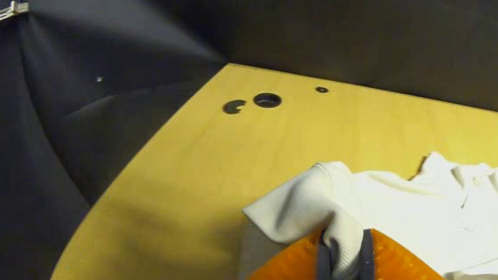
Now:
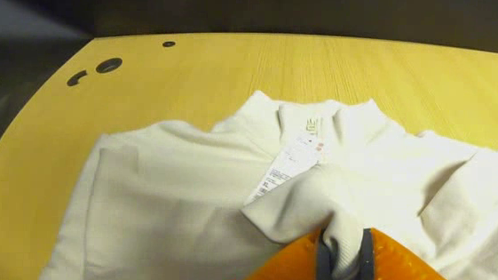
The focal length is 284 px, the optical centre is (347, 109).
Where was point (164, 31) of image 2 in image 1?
[310, 74]
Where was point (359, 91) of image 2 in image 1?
[490, 155]
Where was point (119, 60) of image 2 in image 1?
[276, 97]
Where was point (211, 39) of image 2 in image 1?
[363, 92]
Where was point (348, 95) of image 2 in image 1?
[487, 158]
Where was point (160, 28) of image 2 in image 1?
[306, 71]
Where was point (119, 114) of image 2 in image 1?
[303, 154]
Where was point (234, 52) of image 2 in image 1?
[391, 109]
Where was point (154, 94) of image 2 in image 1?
[335, 140]
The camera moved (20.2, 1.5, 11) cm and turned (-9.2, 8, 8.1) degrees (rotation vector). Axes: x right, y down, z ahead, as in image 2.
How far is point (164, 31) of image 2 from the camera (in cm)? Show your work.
In image 1: (310, 74)
Lens distortion: too large to triangulate
Depth by eye ≈ 48.3 cm
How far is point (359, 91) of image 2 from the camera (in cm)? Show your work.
In image 1: (490, 155)
Lens distortion: too large to triangulate
Depth by eye ≈ 43.7 cm
